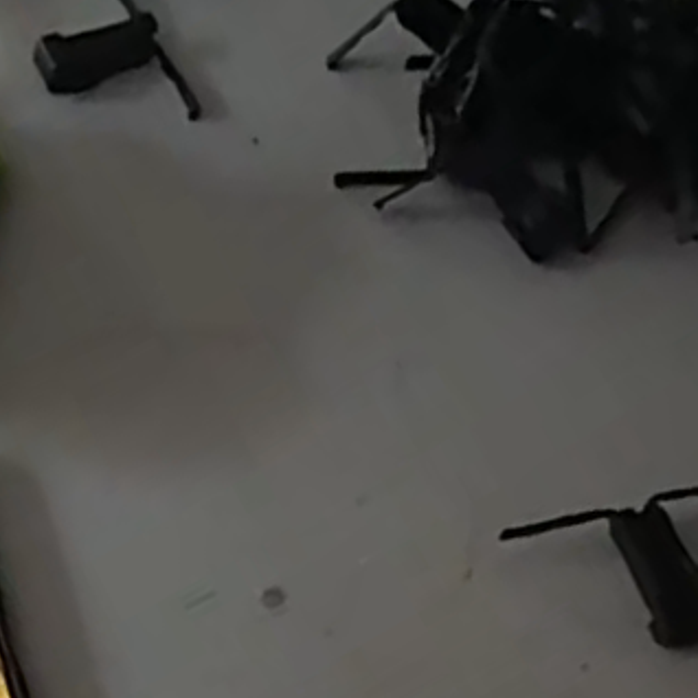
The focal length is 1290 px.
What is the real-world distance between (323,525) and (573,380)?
0.10m

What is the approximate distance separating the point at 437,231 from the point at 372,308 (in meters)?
0.04

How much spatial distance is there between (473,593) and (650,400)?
0.10 m

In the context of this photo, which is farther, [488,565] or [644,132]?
[644,132]

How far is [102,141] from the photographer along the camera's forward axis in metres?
0.50

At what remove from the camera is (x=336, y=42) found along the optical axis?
20.80 inches

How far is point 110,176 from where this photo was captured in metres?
0.49

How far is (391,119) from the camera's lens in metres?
0.50

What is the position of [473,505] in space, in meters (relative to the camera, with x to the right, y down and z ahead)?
(0.040, 0.051, 0.422)

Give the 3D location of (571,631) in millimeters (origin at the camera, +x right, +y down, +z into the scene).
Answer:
(69, 87, 399)

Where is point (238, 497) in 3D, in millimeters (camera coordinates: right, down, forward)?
(-36, 48, 417)

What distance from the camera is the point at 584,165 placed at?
1.580 ft

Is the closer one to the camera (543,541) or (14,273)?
(543,541)

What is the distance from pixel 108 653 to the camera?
1.264 ft

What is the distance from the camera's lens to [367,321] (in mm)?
456

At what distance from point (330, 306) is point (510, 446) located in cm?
8.0

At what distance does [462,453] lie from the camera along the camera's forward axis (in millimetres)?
432

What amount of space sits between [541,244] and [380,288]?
2.37 inches

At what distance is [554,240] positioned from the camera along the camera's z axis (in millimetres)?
476

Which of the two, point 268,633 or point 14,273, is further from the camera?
point 14,273

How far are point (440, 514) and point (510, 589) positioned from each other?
0.03 metres
